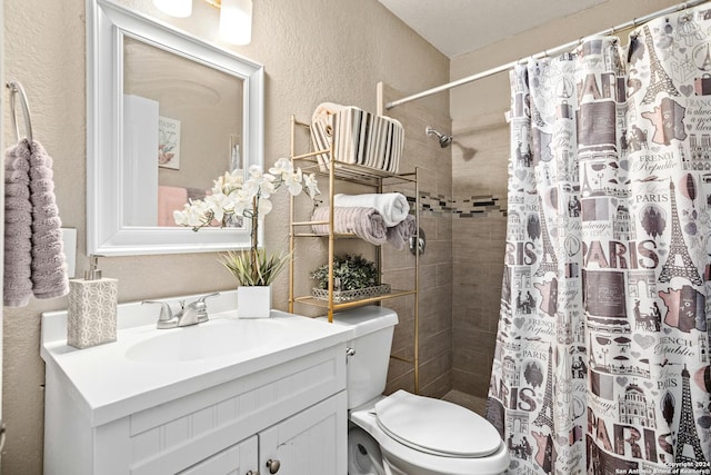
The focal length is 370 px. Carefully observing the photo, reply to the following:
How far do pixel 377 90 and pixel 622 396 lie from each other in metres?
1.74

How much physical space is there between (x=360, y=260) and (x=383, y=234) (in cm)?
27

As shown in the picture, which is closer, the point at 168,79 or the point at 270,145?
the point at 168,79

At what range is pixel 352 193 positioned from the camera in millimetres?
1824

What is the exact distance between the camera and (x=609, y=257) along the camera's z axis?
1.35m

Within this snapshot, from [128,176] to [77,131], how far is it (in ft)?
0.54

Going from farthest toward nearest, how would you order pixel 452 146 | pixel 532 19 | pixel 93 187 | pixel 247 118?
1. pixel 452 146
2. pixel 532 19
3. pixel 247 118
4. pixel 93 187

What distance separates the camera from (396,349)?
198 centimetres

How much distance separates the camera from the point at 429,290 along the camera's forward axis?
7.61 ft

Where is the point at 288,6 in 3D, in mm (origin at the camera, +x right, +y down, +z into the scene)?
(-281, -965, 1534)

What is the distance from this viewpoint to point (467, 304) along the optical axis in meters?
2.52

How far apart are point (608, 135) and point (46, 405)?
6.41 ft

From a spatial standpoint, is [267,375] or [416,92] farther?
[416,92]

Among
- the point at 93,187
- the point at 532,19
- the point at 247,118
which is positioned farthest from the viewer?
the point at 532,19

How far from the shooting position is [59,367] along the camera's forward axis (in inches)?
31.8

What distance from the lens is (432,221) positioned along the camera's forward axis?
2.38 meters

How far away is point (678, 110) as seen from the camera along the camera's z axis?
1.26 metres

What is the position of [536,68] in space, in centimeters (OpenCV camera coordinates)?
(78, -73, 159)

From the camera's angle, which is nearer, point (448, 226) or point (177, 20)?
point (177, 20)

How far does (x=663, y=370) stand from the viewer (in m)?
1.25

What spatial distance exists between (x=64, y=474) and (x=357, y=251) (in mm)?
1283

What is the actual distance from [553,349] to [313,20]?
175 cm

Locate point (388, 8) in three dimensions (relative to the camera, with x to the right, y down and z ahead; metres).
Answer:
(0.18, -1.29, 2.07)
